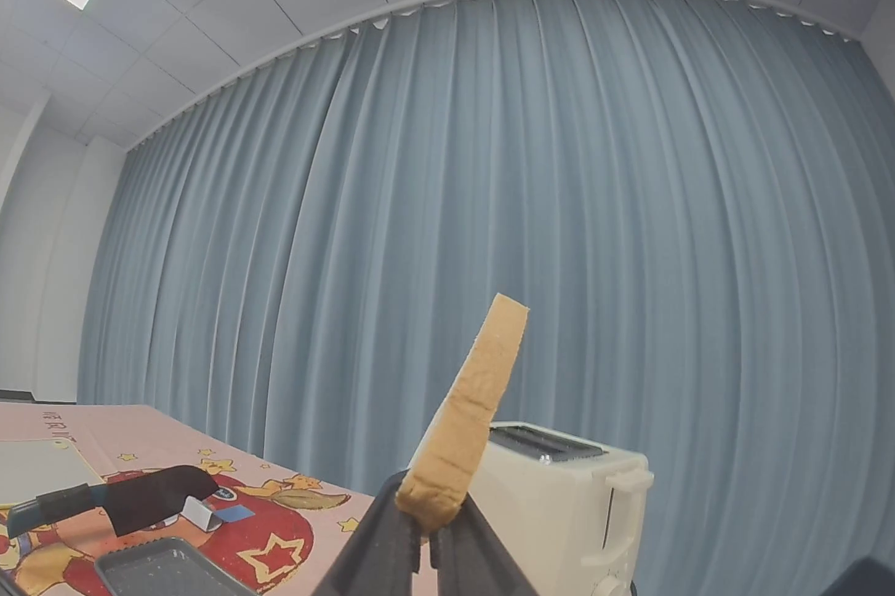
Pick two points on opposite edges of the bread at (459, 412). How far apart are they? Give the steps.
Real span ≈ 1.3 cm
Opposite edges: (441, 404), (489, 426)
Span in pixels = √((489 − 441)² + (426 − 404)²) = 53 px
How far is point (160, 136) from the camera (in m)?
2.20
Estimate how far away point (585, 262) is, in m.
0.93
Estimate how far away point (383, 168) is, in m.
1.23
